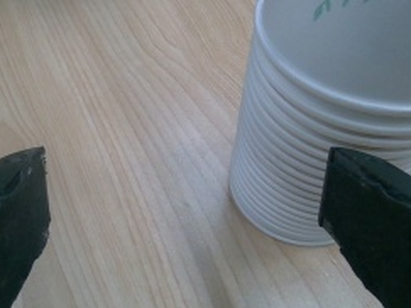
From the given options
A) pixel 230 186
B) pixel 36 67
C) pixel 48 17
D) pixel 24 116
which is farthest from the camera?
pixel 48 17

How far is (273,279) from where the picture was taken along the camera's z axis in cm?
17.7

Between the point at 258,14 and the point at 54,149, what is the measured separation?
0.479ft

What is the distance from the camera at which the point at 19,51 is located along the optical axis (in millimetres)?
257

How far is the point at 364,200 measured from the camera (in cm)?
8.5

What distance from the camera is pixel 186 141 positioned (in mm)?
217

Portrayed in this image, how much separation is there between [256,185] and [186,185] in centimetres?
4.9

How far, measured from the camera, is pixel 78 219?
0.619ft

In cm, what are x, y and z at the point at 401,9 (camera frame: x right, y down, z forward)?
(4.1, -3.1, 8.3)

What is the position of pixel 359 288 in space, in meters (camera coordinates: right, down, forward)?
(0.068, 0.061, 0.177)

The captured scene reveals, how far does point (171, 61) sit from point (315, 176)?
0.496 ft

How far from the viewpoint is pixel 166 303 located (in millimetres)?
169

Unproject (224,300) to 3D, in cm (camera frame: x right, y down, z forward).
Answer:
(0.8, 6.7, 17.1)

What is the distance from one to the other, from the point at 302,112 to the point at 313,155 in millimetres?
18

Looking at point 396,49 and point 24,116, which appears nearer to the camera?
point 396,49

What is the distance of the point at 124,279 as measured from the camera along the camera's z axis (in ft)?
0.568

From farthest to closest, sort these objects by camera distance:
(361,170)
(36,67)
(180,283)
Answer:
(36,67)
(180,283)
(361,170)

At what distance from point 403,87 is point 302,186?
5.5 cm

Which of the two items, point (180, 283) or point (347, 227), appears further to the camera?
point (180, 283)

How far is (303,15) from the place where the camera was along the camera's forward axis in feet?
0.316

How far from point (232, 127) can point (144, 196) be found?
0.068 metres

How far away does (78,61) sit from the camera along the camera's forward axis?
0.252m
